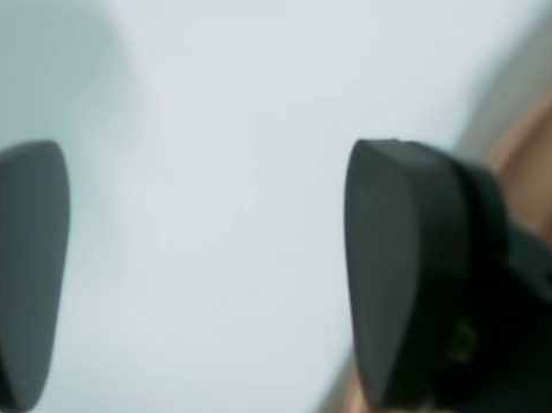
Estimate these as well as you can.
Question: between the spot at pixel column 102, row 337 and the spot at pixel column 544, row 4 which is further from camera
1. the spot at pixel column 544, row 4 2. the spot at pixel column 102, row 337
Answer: 1

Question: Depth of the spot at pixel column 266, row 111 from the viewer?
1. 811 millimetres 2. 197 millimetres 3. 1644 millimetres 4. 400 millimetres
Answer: 2

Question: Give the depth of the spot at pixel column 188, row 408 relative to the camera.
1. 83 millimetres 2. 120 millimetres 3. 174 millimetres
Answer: 3

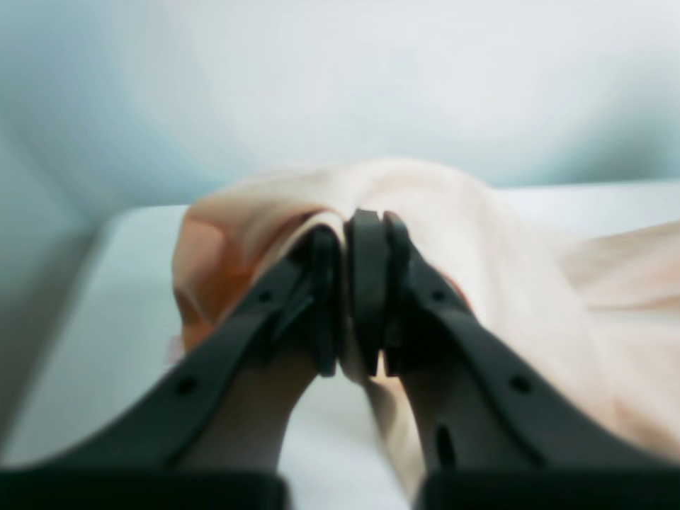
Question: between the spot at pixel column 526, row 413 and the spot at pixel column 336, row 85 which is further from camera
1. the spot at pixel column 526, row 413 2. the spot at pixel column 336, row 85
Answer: 2

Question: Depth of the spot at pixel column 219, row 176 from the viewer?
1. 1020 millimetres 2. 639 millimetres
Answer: 2

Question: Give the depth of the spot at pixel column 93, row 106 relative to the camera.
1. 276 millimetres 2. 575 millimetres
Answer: 2

